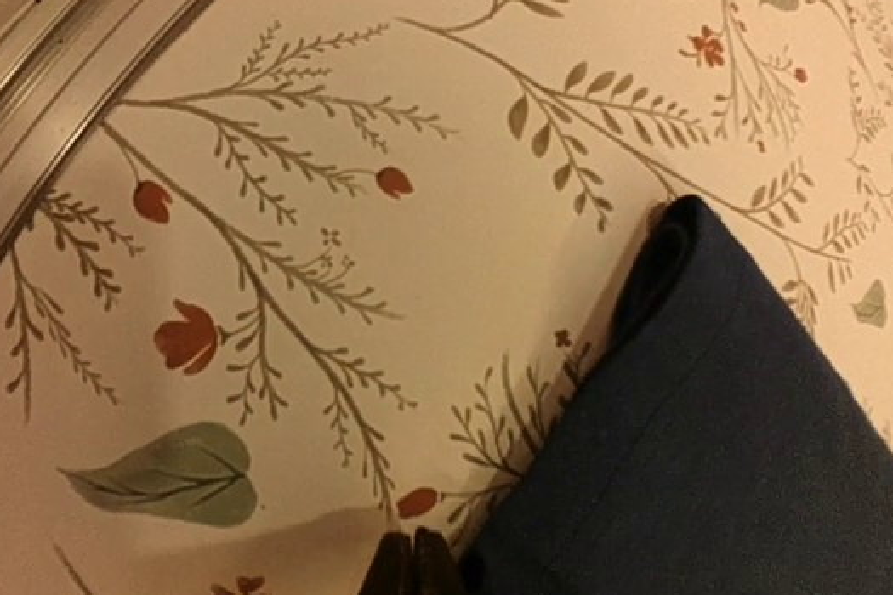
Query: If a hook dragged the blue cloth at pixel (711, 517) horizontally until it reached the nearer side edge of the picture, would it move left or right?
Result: right
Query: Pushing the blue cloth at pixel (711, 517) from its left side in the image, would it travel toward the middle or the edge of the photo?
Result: the edge
